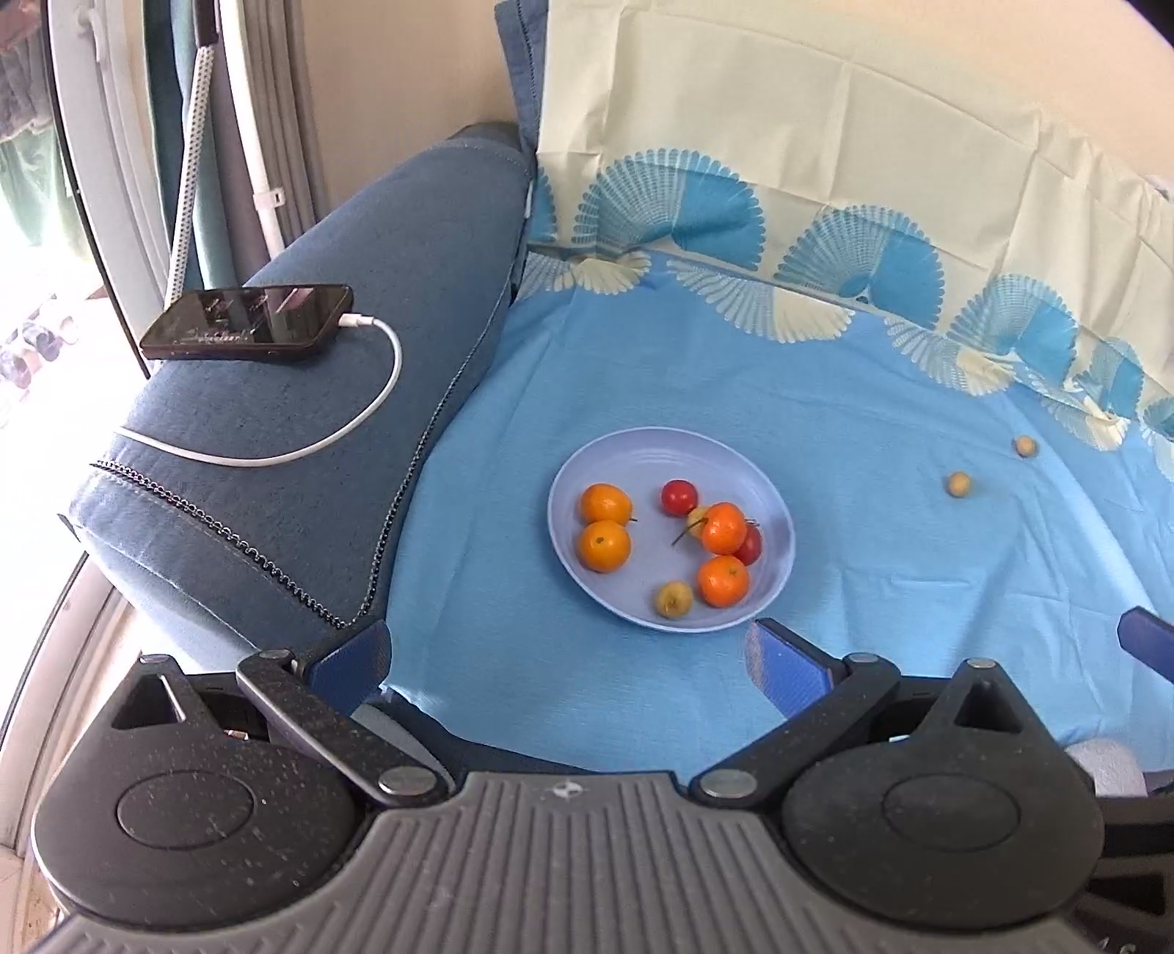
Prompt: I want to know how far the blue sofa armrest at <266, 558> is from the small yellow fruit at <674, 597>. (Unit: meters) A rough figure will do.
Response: roughly 0.26 m

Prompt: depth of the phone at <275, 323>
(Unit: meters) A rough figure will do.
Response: roughly 0.30 m

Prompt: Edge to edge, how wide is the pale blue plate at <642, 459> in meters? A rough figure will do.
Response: roughly 0.19 m

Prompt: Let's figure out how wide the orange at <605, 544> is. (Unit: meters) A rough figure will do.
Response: roughly 0.04 m

